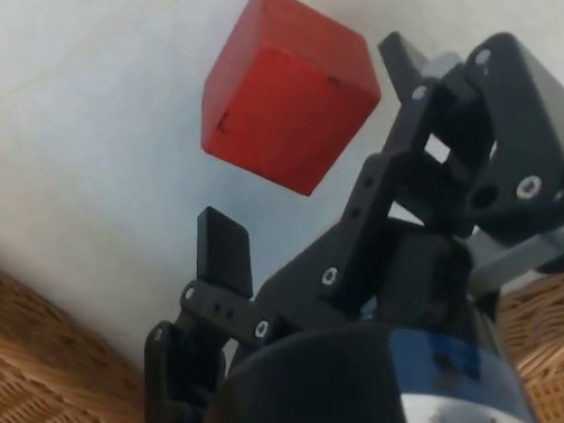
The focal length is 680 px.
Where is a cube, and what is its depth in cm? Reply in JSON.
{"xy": [289, 88], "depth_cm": 22.6}
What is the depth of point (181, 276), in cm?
36.6
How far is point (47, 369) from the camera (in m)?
0.321
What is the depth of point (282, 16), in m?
0.240
